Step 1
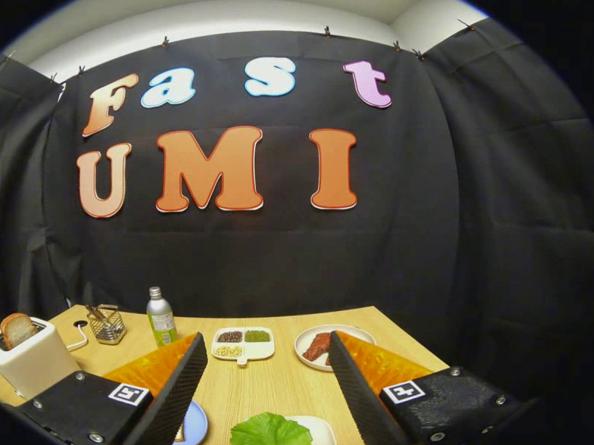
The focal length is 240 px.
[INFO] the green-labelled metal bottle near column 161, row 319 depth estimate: 0.450 m
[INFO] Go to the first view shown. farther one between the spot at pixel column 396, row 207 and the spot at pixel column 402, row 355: The spot at pixel column 396, row 207
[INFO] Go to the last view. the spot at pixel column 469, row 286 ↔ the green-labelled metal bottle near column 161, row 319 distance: 1.044 m
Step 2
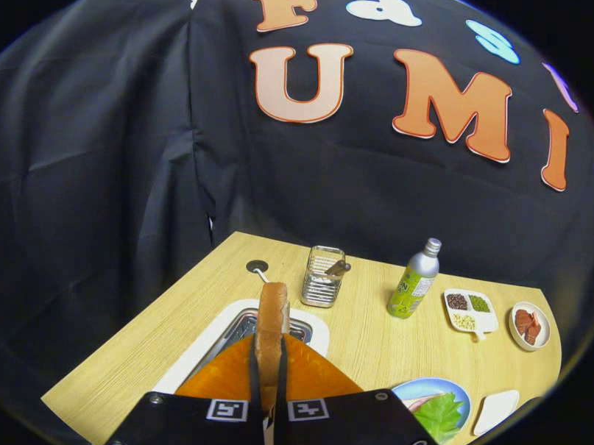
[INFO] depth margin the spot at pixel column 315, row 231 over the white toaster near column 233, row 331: 0.617 m
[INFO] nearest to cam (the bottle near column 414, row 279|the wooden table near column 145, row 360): The wooden table
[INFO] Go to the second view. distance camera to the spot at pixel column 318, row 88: 0.596 m
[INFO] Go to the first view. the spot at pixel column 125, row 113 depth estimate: 0.690 m
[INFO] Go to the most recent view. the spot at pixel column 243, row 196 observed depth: 0.927 m
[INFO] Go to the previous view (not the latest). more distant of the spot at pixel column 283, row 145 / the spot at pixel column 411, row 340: The spot at pixel column 283, row 145
